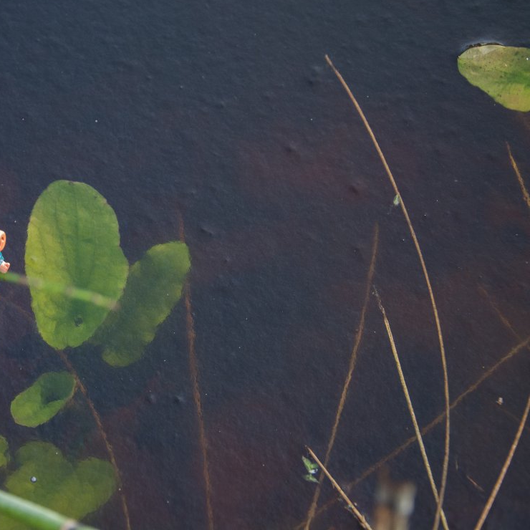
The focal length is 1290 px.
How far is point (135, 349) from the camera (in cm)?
70.6
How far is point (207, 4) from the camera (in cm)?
81.7
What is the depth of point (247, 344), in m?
0.710
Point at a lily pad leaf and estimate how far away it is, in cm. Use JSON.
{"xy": [71, 261], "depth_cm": 72.6}
